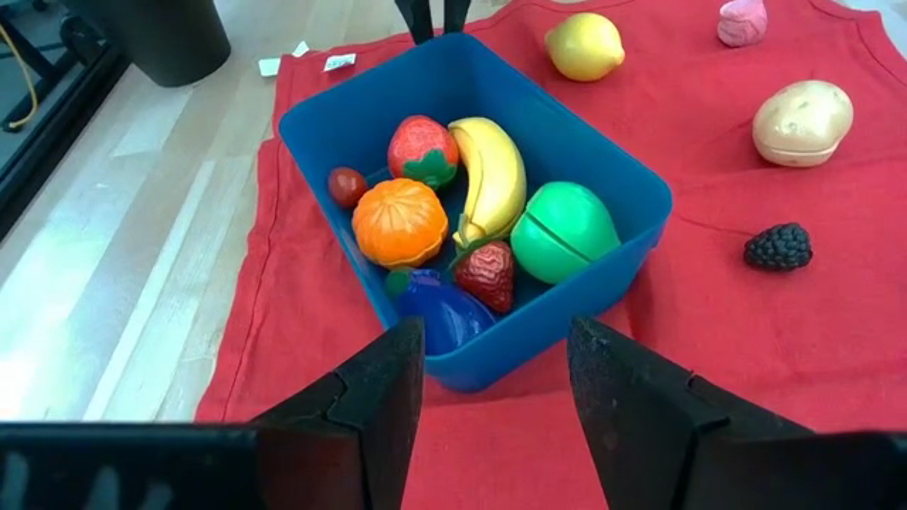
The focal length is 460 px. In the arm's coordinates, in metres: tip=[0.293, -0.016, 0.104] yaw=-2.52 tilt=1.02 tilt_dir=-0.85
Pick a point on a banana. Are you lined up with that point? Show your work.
Banana: at (488, 169)
Spot straight below the gripper: (524, 462)
Gap right in the picture ≈ -0.005 m
Gap up in the picture ≈ 0.145 m
Picture right, in the arm's axes = (cos(yaw), sin(yaw)) = (cos(-2.52), sin(-2.52)) = (-0.813, -0.582)
Picture up, in the arm's axes = (-sin(yaw), cos(yaw)) = (0.582, -0.813)
Move = gap right * picture right + gap up * picture up = -0.005 * (-0.813, -0.582) + 0.145 * (0.582, -0.813) = (0.088, -0.115) m
New position = tip + move = (0.293, -0.016) + (0.088, -0.115) = (0.381, -0.131) m
Length of the move = sqrt(0.088^2 + (-0.115)^2) = 0.145 m
Lined up (within 0.02 m)? 0.145 >= 0.02, so no
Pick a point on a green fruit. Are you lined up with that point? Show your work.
Green fruit: at (563, 231)
Spot straight below the gripper: (524, 462)
Gap right in the picture ≈ 0.028 m
Gap up in the picture ≈ 0.086 m
Picture right, in the arm's axes = (cos(yaw), sin(yaw)) = (cos(-2.52), sin(-2.52)) = (-0.813, -0.582)
Picture up, in the arm's axes = (-sin(yaw), cos(yaw)) = (0.582, -0.813)
Move = gap right * picture right + gap up * picture up = 0.028 * (-0.813, -0.582) + 0.086 * (0.582, -0.813) = (0.027, -0.086) m
New position = tip + move = (0.293, -0.016) + (0.027, -0.086) = (0.320, -0.102) m
Length of the move = sqrt(0.027^2 + (-0.086)^2) = 0.090 m
Lined up (within 0.02 m)? 0.090 >= 0.02, so no
